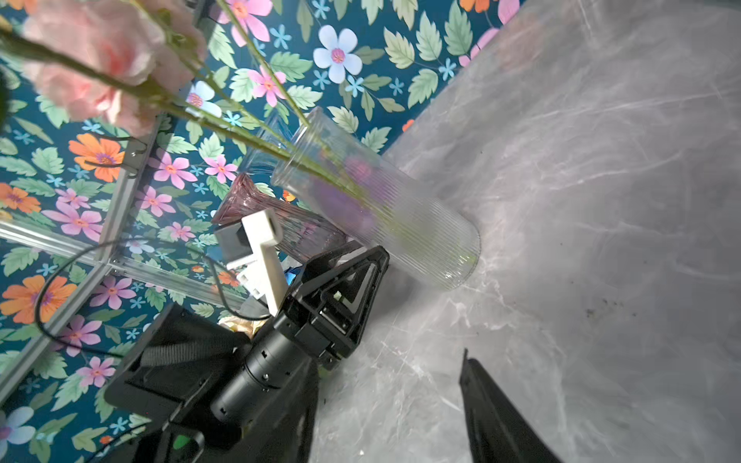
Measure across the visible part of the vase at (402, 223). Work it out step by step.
True size ≈ 20.4 cm
Edge pixels: (291, 142), (470, 273)
Size in pixels = √((470 − 291)² + (273 − 142)²) = 222 px
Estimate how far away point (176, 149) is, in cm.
57.8
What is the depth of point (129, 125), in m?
0.146
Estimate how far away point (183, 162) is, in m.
0.598
